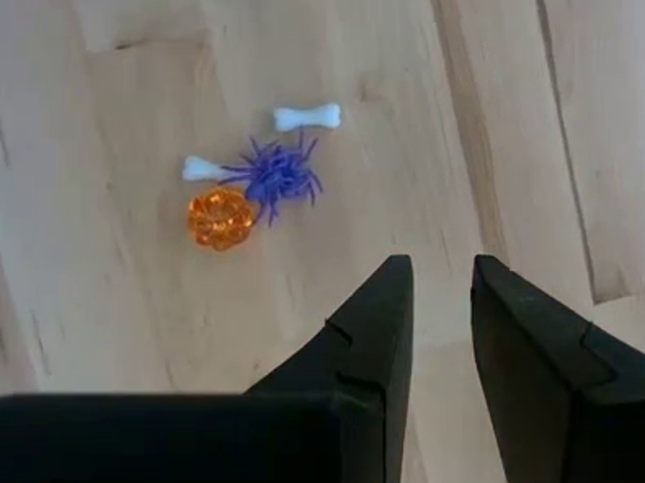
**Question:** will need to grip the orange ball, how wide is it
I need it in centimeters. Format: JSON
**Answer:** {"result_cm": 2.3}

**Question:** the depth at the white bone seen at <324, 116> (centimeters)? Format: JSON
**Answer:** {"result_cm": 20.3}

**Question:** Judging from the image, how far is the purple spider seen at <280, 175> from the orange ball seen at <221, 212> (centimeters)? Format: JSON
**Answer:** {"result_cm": 2.5}

